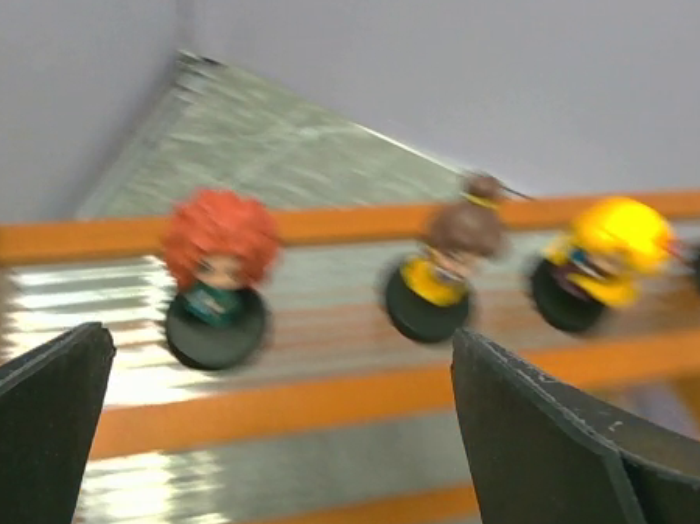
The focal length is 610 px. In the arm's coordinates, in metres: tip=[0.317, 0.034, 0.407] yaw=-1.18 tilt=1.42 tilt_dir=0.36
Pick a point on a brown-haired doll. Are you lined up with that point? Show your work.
Brown-haired doll: pixel (425, 299)
Where the gripper would land if it went straight down: (231, 445)
Gap right in the image ≈ 0.083 m
Gap up in the image ≈ 0.071 m
Image right, in the arm's axes = (cos(yaw), sin(yaw)) = (cos(-1.18), sin(-1.18)) = (0.381, -0.925)
Image up, in the arm's axes = (-sin(yaw), cos(yaw)) = (0.925, 0.381)
Move = gap right * image right + gap up * image up = 0.083 * (0.381, -0.925) + 0.071 * (0.925, 0.381) = (0.097, -0.050) m
Target = tip + move = (0.317, 0.034) + (0.097, -0.050) = (0.414, -0.016) m
Length of the move = sqrt(0.097^2 + (-0.050)^2) = 0.109 m
Lined up (within 0.02 m)? 0.109 >= 0.02, so no
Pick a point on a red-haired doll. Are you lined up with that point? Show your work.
Red-haired doll: pixel (221, 237)
Where the gripper would land if it went straight down: (231, 445)
Gap right in the image ≈ -0.014 m
Gap up in the image ≈ 0.060 m
Image right, in the arm's axes = (cos(yaw), sin(yaw)) = (cos(-1.18), sin(-1.18)) = (0.381, -0.925)
Image up, in the arm's axes = (-sin(yaw), cos(yaw)) = (0.925, 0.381)
Move = gap right * image right + gap up * image up = -0.014 * (0.381, -0.925) + 0.060 * (0.925, 0.381) = (0.050, 0.036) m
Target = tip + move = (0.317, 0.034) + (0.050, 0.036) = (0.367, 0.070) m
Length of the move = sqrt(0.050^2 + 0.036^2) = 0.062 m
Lined up (within 0.02 m)? 0.062 >= 0.02, so no
